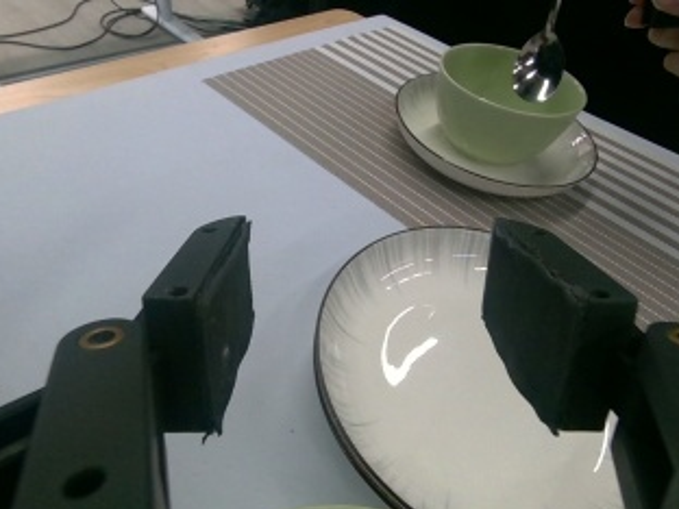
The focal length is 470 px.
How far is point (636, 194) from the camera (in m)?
0.423
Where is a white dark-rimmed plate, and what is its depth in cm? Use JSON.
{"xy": [449, 447], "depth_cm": 22.7}
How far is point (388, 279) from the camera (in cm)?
28.0
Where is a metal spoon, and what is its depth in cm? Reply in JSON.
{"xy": [536, 70], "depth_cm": 33.0}
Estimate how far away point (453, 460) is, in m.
0.223
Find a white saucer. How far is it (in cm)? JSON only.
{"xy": [488, 179], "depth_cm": 35.2}
